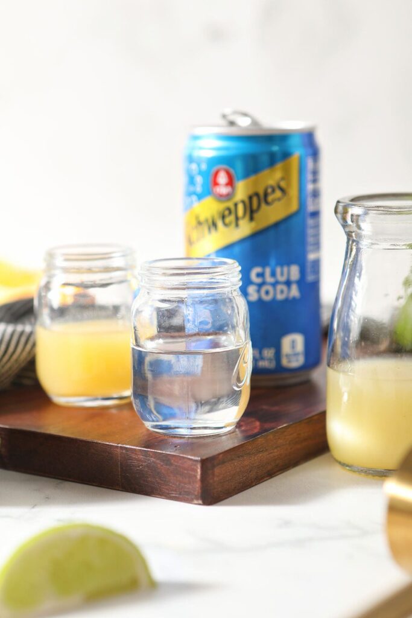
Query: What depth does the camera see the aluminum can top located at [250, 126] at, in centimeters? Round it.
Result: 61 centimeters
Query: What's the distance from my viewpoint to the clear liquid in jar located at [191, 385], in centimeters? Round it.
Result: 54 centimeters
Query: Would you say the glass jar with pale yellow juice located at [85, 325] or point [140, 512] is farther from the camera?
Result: the glass jar with pale yellow juice located at [85, 325]
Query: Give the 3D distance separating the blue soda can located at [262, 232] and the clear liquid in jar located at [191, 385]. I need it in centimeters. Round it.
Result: 9 centimeters
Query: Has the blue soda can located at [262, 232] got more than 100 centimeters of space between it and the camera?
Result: no
